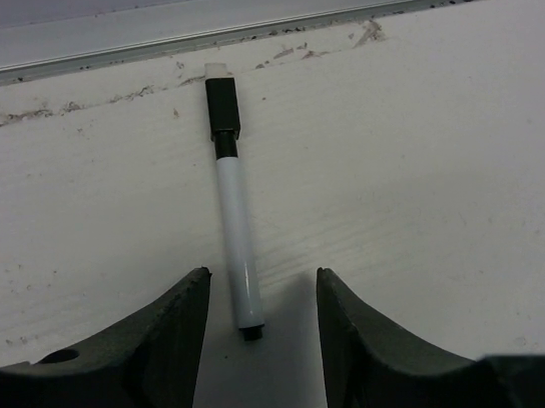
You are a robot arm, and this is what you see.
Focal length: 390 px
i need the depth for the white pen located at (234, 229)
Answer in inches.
~6.1in
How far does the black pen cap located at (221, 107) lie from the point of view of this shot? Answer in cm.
~15.8cm
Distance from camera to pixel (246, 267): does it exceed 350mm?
No
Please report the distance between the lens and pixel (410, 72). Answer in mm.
~187mm
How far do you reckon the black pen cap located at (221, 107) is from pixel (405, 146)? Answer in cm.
~8.4cm
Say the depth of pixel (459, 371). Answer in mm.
~38mm
